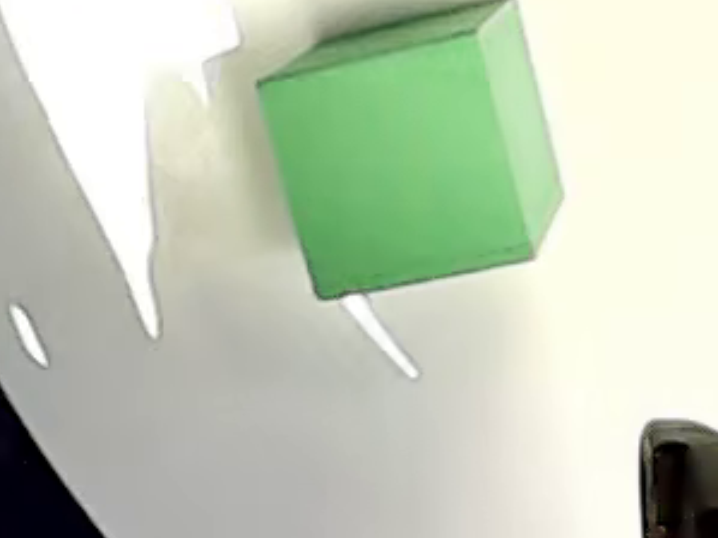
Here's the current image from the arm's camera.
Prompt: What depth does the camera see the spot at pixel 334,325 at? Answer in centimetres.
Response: Approximately 13.5 cm.

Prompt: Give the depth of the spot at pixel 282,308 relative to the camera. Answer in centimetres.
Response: Looks like 13.5 cm.

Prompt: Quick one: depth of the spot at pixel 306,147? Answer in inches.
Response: Maybe 4.3 in.

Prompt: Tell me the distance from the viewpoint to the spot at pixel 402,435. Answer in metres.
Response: Roughly 0.137 m from the viewpoint.

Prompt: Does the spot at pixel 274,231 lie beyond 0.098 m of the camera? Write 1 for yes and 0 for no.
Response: 1

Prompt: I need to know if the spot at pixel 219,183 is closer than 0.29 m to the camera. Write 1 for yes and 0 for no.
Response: 1

